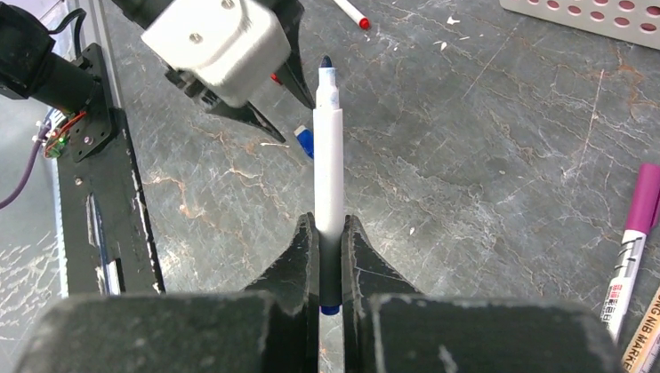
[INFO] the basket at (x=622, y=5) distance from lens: 0.227 m.
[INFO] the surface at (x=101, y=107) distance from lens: 0.494 m.
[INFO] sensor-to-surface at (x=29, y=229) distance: 0.487 m.
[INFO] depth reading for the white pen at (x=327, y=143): 0.117 m.
